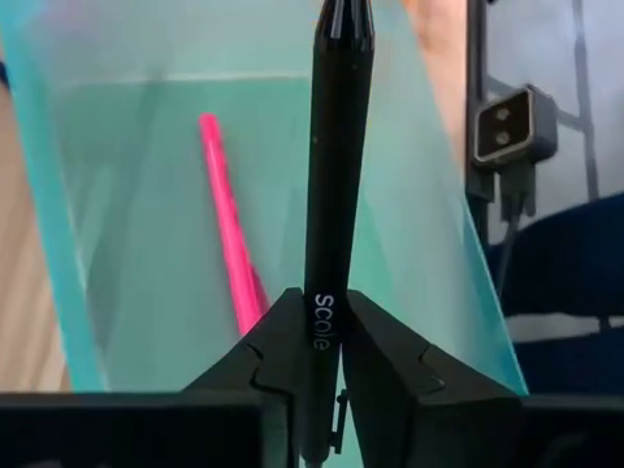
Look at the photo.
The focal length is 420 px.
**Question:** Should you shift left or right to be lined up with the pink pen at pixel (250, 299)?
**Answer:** left

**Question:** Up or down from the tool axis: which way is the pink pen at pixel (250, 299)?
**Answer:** down

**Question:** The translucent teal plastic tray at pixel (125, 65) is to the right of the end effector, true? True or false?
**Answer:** False.

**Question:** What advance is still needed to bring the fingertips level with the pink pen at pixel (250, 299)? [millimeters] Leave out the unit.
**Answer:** 97

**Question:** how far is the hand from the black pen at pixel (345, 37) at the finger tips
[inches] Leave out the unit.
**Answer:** 2.6

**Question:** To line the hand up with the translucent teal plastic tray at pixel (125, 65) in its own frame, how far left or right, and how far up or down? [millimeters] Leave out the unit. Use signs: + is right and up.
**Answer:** (-100, 65)

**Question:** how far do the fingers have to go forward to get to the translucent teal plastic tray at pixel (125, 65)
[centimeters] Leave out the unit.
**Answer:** 14.5

